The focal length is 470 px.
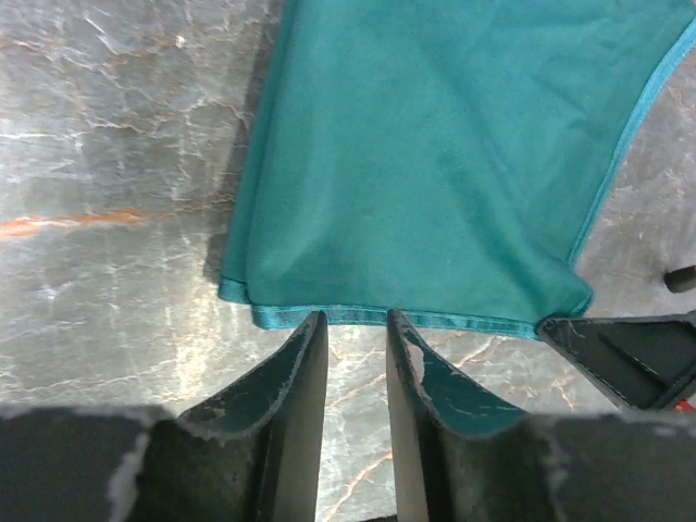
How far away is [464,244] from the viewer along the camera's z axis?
0.838 ft

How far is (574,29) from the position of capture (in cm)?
24.8

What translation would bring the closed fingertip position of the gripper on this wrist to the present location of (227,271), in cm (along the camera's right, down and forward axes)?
(-5.0, -1.5, 4.0)

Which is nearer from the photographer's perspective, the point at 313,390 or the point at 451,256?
the point at 313,390

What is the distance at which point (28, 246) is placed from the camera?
161 millimetres

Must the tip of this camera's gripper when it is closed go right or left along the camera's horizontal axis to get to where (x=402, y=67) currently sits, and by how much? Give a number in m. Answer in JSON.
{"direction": "right", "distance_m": 0.022}

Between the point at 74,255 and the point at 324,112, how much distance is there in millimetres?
107

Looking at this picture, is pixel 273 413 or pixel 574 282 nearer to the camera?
pixel 273 413

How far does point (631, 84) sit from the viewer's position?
28.0 centimetres

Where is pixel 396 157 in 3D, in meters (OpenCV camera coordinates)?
(0.023, -0.048, 0.219)

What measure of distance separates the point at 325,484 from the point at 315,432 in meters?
0.18

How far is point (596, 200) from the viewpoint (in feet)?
0.98

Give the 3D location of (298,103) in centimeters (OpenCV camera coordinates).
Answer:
(-1.9, -6.1, 18.2)

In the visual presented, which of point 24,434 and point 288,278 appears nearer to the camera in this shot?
point 24,434

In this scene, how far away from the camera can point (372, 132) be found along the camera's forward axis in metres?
0.21

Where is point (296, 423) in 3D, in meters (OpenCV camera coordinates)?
(-0.008, 0.027, 0.078)

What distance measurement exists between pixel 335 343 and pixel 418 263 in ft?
0.20

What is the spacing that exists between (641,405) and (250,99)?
25.3 cm

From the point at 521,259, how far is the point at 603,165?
0.286 feet

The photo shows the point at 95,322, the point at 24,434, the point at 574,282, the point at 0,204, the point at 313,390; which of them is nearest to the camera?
the point at 24,434

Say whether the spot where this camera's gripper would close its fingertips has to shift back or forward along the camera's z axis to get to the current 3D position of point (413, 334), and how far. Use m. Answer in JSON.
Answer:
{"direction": "back", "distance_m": 0.028}

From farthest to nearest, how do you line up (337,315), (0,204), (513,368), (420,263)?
(513,368) → (420,263) → (337,315) → (0,204)

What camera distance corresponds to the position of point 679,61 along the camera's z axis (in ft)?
0.93

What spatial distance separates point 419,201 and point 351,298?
0.06 m

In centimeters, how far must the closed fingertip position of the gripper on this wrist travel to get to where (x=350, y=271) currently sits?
7.7

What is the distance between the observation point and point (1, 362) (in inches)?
6.63

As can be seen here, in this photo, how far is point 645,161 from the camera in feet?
1.06
